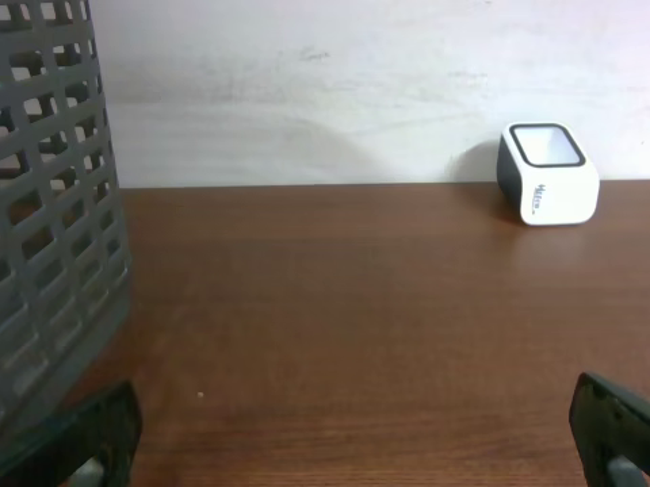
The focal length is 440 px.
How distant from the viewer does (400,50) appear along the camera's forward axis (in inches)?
21.23

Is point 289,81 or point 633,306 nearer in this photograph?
point 633,306

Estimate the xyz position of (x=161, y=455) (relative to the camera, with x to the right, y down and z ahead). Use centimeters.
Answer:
(-10.0, 13.1, 27.7)

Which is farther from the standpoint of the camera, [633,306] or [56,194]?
[633,306]

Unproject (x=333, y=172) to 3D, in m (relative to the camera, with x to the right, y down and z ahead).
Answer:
(0.013, -0.100, 0.623)

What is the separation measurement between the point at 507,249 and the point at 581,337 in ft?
0.451

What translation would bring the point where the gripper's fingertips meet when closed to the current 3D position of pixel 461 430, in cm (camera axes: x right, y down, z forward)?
(8.1, 8.6, 18.0)

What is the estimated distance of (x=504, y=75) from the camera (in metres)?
0.544

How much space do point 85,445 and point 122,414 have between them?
0.039ft

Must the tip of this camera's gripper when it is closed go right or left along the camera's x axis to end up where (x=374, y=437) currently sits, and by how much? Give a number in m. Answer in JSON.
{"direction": "right", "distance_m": 0.025}

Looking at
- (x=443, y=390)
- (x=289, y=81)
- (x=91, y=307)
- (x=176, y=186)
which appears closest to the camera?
(x=443, y=390)

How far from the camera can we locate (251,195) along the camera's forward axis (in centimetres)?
61.1

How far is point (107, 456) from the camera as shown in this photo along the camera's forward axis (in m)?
0.087

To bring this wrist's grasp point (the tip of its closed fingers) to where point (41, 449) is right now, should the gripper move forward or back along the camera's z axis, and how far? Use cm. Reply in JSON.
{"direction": "back", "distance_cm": 2.5}

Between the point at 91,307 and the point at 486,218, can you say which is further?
the point at 486,218

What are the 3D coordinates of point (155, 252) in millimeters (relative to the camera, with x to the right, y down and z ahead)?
(-184, 10, 493)

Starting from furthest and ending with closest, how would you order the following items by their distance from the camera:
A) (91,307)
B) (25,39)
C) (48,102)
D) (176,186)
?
(176,186)
(91,307)
(48,102)
(25,39)

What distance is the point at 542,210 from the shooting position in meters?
0.480

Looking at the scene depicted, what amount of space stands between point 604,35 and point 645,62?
0.222ft

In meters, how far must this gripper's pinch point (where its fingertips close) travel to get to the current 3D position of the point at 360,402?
0.220

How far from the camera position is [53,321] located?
0.295m

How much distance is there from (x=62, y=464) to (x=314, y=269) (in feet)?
1.225

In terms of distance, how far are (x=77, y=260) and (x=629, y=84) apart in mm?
643

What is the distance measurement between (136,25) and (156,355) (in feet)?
1.356

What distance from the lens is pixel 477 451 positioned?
0.262 meters

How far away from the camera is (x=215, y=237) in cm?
51.4

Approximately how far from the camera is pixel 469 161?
1.974ft
